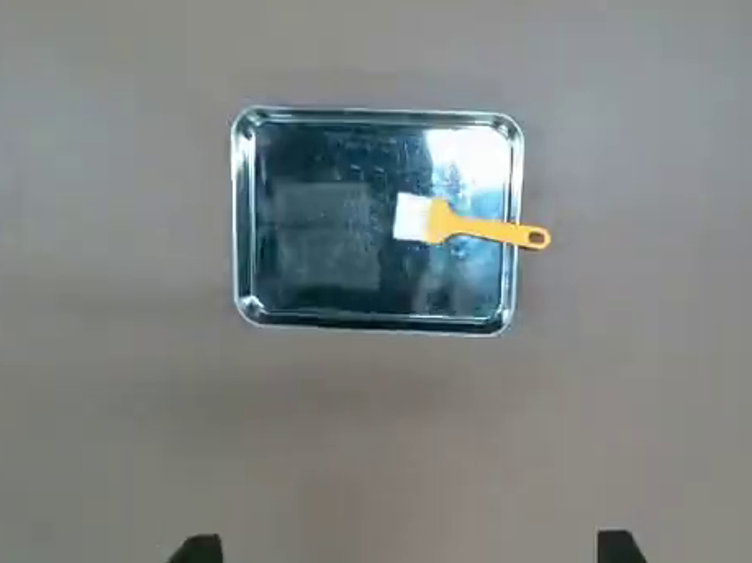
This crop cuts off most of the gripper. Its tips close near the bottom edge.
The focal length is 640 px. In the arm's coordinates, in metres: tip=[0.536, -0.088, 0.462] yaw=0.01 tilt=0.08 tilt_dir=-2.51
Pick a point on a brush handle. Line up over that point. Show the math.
Brush handle: at (523, 236)
Going straight down, the gripper lands at: (474, 293)
Offset right in the image ≈ 0.046 m
Offset up in the image ≈ 0.055 m
Image right, in the arm's axes = (cos(yaw), sin(yaw)) = (cos(0.01), sin(0.01)) = (1.000, 0.010)
Image up, in the arm's axes = (-sin(yaw), cos(yaw)) = (-0.010, 1.000)
Move = offset right · image right + offset up · image up = 0.046 · (1.000, 0.010) + 0.055 · (-0.010, 1.000) = (0.045, 0.055) m
New position = tip + move = (0.536, -0.088) + (0.045, 0.055) = (0.581, -0.033) m
Length of the move = √(0.045² + 0.055²) = 0.071 m
Lined up before the move (within 0.02 m)? 0.071 ≥ 0.02, so no
